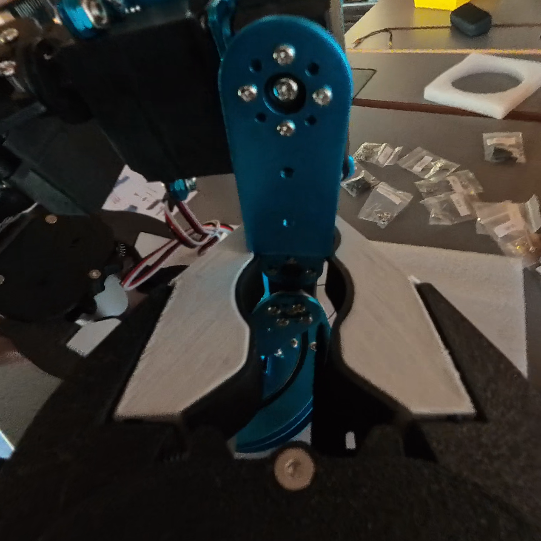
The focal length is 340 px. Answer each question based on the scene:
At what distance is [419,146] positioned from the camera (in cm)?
41.7

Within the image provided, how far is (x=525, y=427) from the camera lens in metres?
0.06

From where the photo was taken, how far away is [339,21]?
0.07 m

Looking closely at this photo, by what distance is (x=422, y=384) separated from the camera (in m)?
0.07

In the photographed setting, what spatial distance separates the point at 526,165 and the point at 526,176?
1.8cm

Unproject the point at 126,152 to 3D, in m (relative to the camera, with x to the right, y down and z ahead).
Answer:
(-0.041, -0.035, 0.102)

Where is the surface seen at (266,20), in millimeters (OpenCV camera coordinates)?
(0, -43, 56)

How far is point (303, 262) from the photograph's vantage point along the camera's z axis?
0.380 feet

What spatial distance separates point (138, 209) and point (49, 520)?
0.49 meters

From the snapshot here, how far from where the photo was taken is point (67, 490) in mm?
58

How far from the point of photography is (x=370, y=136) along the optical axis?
45.7 centimetres

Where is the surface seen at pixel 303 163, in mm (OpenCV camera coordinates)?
(8, -25, 77)

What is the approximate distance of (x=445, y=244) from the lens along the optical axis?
0.33m

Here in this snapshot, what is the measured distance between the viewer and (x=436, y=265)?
31.4 cm
